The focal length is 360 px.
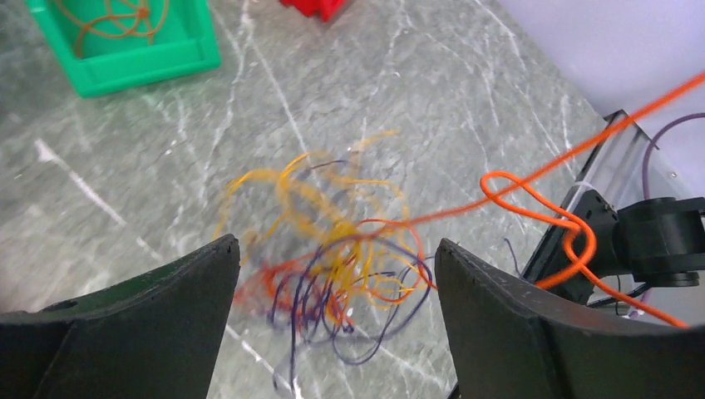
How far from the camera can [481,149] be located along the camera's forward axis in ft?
1.525

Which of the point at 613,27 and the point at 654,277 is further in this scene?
the point at 613,27

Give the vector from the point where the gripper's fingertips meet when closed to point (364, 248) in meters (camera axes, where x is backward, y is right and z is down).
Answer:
(-0.222, 0.020, 0.031)

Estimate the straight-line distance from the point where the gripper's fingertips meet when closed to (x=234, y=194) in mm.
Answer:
219

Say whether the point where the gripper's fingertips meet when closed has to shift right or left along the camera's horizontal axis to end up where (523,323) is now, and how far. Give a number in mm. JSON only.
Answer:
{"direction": "right", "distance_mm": 41}

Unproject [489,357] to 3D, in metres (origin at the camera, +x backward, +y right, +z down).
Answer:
(-0.091, 0.035, 0.040)

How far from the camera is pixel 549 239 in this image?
1.515 feet

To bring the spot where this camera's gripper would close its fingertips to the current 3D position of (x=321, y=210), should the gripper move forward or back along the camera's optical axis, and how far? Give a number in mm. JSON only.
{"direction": "forward", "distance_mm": 217}

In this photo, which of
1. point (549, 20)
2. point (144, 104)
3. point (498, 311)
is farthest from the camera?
point (549, 20)

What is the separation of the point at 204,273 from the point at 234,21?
364 millimetres

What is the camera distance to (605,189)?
528 millimetres

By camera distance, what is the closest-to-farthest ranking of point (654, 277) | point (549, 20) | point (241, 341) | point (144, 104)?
point (241, 341) < point (144, 104) < point (654, 277) < point (549, 20)

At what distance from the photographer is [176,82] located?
350 mm

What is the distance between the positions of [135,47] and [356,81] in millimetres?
228

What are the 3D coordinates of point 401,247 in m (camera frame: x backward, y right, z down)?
(-0.386, 0.053, 0.049)

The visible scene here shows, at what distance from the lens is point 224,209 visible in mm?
333

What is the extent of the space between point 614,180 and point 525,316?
1.947 feet

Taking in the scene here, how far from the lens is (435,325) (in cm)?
37.4

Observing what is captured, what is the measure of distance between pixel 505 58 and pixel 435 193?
0.875 feet

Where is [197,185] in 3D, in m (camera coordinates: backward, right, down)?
(-0.330, -0.142, -0.015)

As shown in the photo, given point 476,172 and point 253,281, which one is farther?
point 476,172

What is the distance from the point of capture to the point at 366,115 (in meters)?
0.416

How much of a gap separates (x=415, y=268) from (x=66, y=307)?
33.9 centimetres

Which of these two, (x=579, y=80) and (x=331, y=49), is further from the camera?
(x=579, y=80)

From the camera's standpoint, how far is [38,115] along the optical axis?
0.301 m

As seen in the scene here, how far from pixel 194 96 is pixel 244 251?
16.1cm

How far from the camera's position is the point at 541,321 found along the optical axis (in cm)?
6.8
